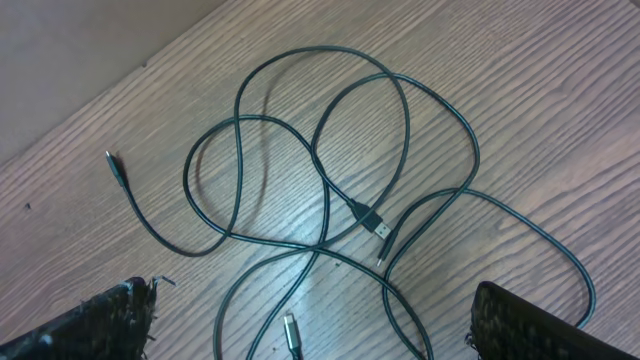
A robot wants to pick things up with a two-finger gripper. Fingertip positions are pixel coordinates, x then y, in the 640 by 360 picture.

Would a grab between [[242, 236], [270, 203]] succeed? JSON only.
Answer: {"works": false, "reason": "misses"}

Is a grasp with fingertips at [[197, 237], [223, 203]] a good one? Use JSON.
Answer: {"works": true}

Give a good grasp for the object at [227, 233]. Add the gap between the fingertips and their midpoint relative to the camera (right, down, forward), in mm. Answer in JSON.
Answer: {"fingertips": [[215, 241], [231, 216]], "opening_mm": 29, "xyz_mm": [-93, 50, 321]}

